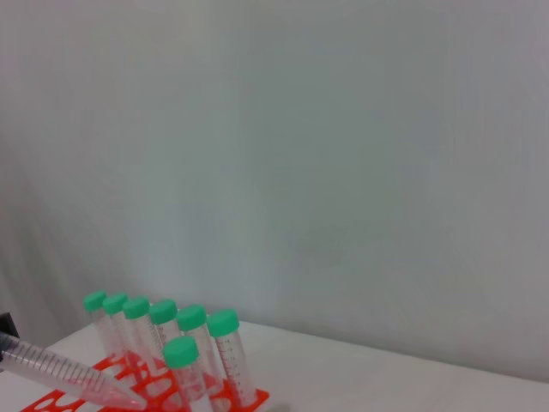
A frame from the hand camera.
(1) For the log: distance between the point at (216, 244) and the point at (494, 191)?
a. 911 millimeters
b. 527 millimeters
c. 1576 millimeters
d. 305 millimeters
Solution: d.
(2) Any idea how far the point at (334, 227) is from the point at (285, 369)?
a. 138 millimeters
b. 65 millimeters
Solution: a.
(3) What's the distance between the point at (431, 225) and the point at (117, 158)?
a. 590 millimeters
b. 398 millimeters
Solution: b.
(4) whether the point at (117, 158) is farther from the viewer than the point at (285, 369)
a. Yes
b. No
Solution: a.
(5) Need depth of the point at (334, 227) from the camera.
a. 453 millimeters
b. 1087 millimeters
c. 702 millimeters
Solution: a.
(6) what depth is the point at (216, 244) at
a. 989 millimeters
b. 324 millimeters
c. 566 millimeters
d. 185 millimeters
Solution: c.
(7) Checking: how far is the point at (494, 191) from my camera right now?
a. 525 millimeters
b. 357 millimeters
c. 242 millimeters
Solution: b.
